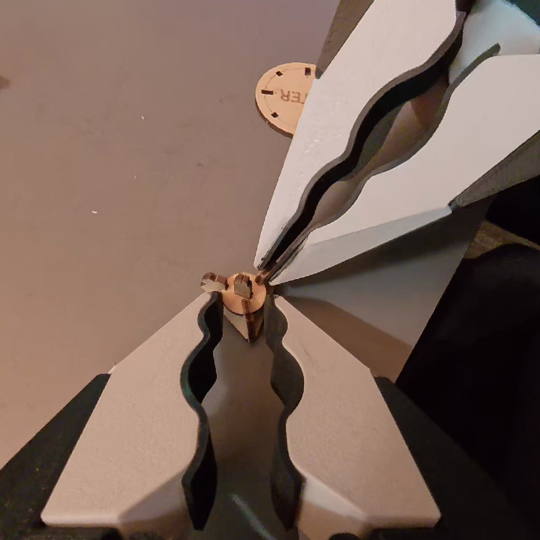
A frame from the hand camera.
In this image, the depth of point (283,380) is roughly 10.5 centimeters.
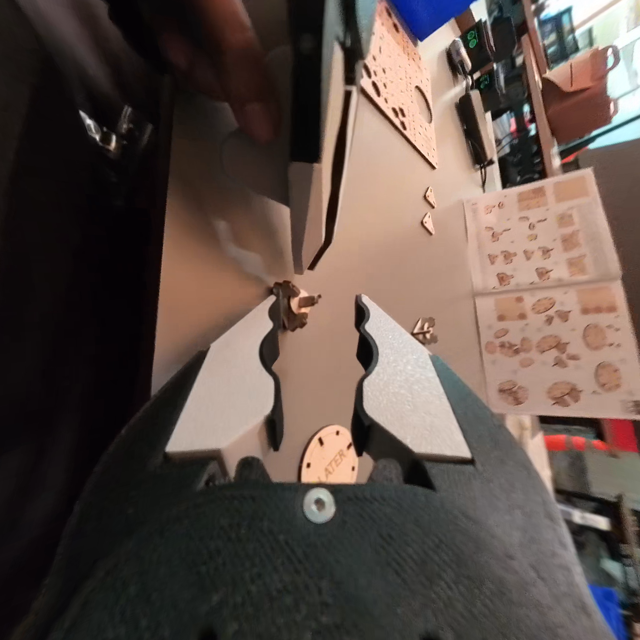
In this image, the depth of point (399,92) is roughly 34.0 centimeters.
